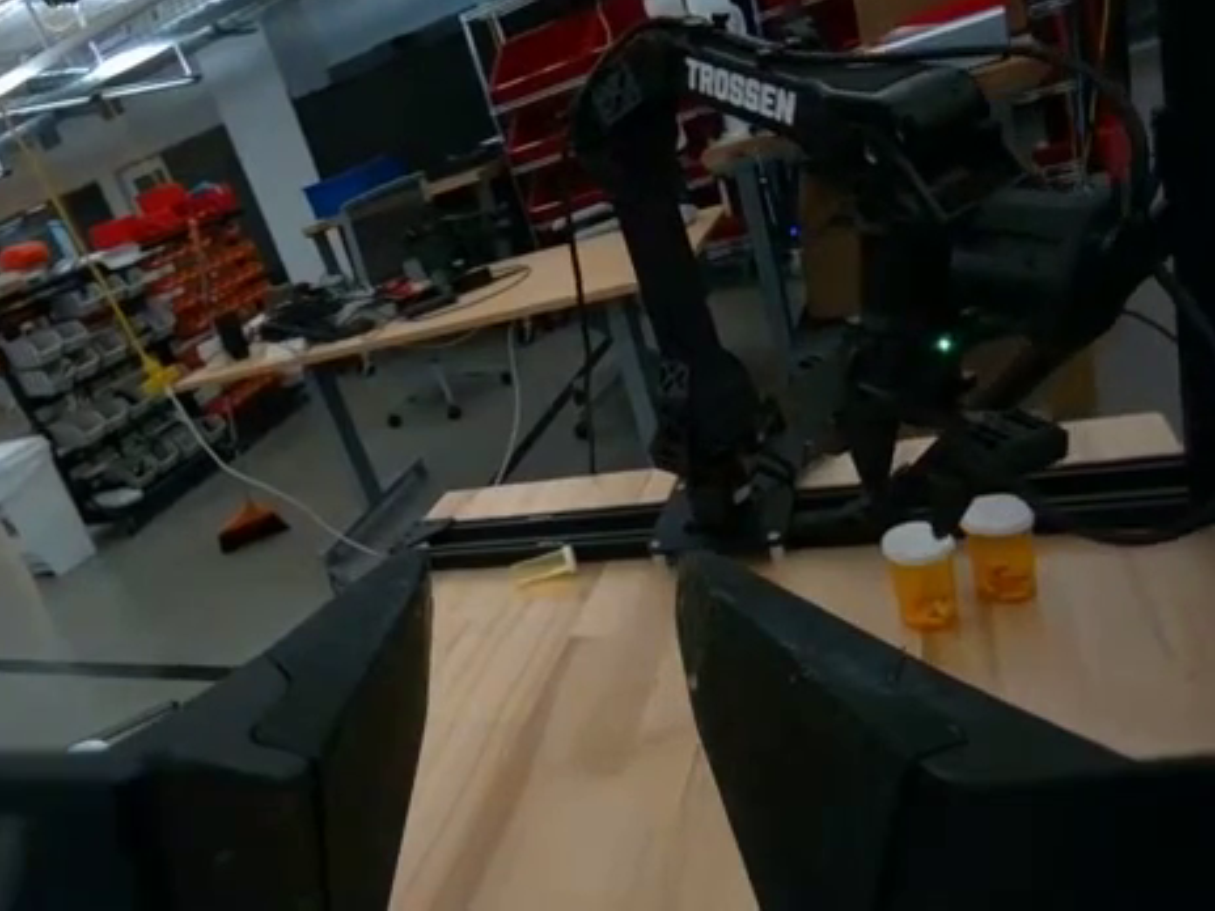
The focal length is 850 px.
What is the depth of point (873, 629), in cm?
62.5
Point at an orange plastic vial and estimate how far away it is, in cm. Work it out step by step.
Pixel: (920, 553)
Edge pixels: (911, 521), (941, 627)
Size in pixels = sqrt((941 - 911)^2 + (627 - 521)^2) = 110 px
Actual size ≈ 7.7 cm
Depth = focal length * actual size / size in pixels = 850 * 7.7 / 110 = 59.5 cm
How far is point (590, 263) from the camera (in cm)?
252.3
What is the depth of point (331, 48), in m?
5.04
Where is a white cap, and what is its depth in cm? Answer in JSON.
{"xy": [996, 517], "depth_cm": 59.6}
